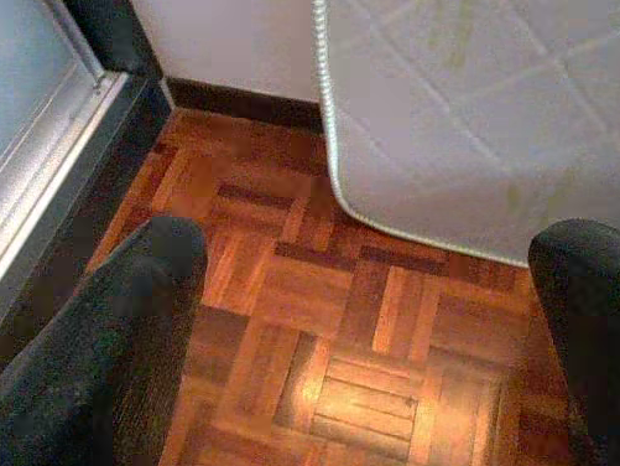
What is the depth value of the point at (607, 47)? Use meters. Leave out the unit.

0.335

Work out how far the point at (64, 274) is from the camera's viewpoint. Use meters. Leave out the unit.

0.677

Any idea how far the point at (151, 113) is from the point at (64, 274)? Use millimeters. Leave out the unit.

263

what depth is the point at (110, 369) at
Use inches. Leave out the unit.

2.5

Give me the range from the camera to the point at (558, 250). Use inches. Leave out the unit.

3.5

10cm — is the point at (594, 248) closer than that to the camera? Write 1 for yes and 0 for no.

1

